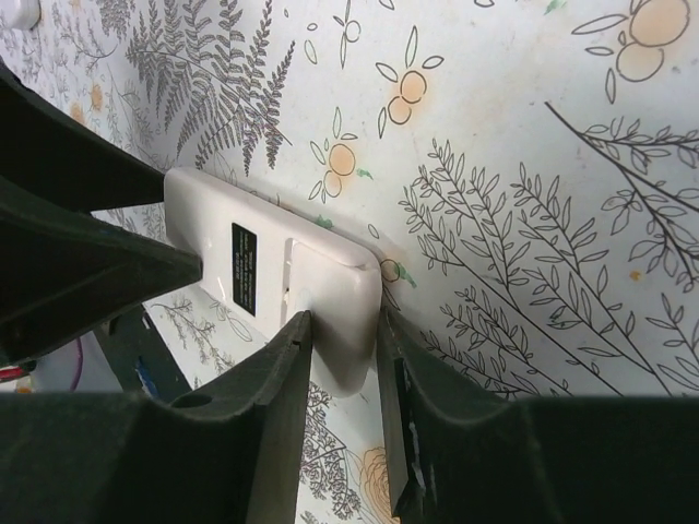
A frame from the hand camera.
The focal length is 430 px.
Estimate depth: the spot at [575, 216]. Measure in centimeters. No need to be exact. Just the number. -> 10
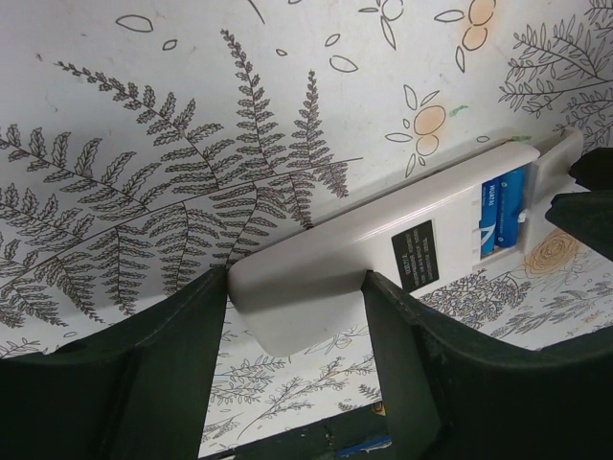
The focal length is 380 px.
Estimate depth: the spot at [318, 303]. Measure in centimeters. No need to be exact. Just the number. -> 15
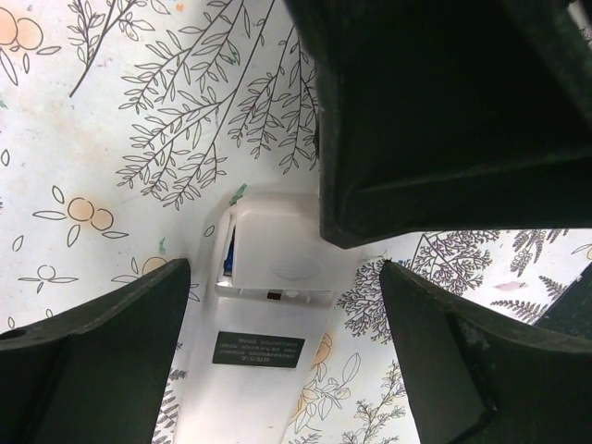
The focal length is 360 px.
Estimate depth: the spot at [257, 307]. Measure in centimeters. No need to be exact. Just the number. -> 14
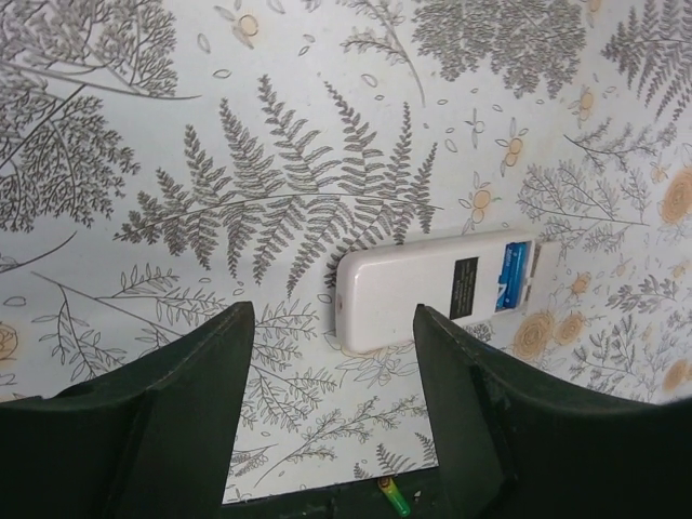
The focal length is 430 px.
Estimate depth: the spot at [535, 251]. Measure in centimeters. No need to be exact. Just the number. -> 26
